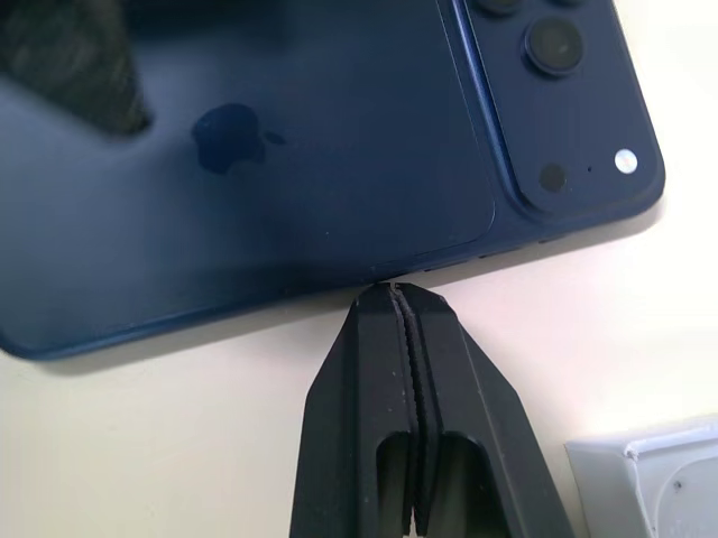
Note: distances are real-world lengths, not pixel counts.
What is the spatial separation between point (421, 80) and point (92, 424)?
0.333ft

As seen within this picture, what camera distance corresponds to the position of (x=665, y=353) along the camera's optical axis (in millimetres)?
102

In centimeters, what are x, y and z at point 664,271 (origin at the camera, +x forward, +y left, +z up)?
(10.5, -7.5, -0.1)

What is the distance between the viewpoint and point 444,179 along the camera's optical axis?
9.5 cm

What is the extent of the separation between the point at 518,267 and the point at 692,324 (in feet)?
0.145

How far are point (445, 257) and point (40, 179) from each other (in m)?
0.084

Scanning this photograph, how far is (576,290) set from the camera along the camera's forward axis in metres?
0.103

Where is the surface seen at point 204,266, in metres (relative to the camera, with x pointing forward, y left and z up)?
(0.089, 0.030, 0.001)

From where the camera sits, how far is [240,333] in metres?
0.093

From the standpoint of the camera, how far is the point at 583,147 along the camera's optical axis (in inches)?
3.93

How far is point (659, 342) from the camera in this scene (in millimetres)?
102

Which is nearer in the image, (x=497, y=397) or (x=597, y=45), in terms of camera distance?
(x=497, y=397)

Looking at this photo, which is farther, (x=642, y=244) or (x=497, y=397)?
(x=642, y=244)

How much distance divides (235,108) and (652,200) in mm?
97

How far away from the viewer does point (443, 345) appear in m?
0.069

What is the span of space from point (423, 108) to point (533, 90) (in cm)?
2.5

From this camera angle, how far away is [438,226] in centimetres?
9.4

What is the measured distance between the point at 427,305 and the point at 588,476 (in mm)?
54

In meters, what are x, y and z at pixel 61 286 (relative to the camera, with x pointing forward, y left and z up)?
(0.087, 0.058, -0.003)

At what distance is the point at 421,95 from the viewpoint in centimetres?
9.7

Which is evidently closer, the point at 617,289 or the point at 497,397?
the point at 497,397
